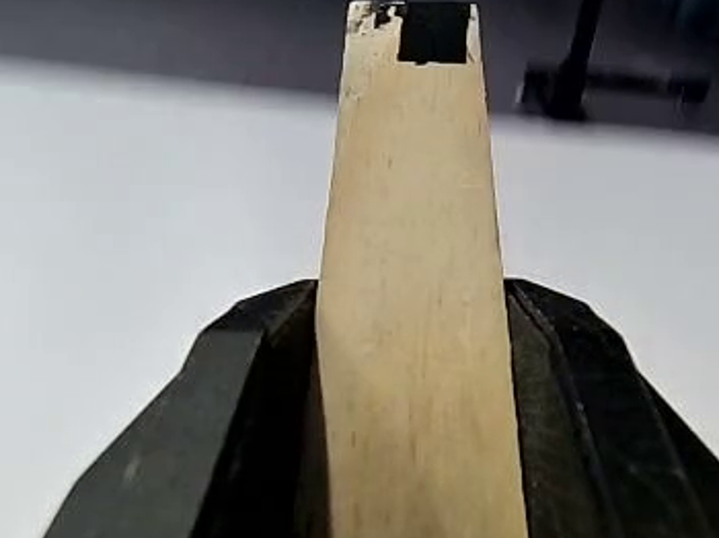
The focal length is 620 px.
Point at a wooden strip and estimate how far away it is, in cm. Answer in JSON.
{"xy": [428, 510], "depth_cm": 7.0}
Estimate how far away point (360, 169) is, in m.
0.102
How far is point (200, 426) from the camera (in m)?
0.061
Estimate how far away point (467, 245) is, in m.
0.093
